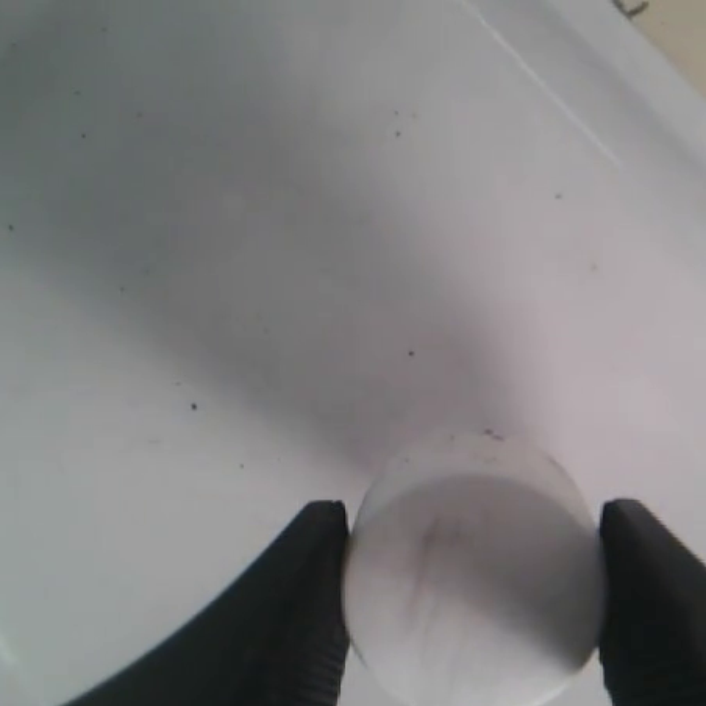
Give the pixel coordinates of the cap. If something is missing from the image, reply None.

[472, 600]

